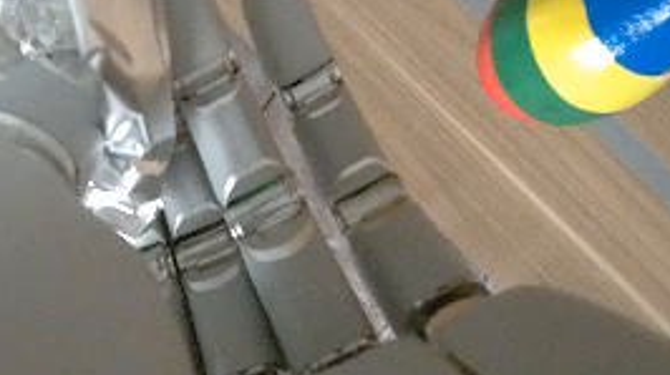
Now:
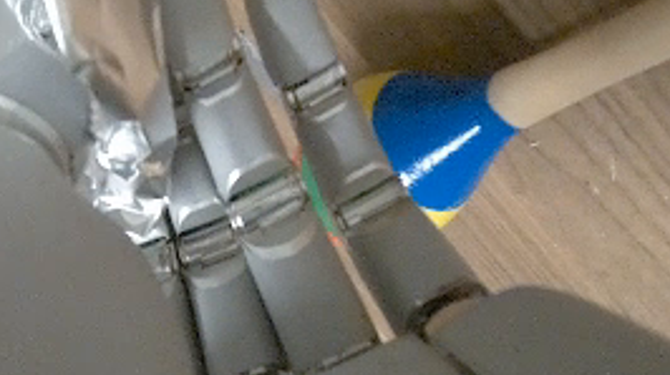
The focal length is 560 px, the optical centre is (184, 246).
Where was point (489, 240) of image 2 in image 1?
out of view
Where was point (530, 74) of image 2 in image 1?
out of view
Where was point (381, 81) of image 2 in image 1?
out of view
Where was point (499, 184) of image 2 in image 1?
out of view
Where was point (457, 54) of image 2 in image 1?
out of view
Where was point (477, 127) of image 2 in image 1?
out of view
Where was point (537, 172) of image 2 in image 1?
out of view
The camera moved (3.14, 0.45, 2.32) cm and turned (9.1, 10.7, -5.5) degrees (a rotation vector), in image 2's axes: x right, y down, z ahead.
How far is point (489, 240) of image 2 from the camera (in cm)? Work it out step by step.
Same point in image 1: out of view, so can't triangulate
Estimated depth ≈ 22.7 cm
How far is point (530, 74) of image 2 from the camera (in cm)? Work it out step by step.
Same point in image 1: out of view, so can't triangulate
Estimated depth ≈ 14.1 cm
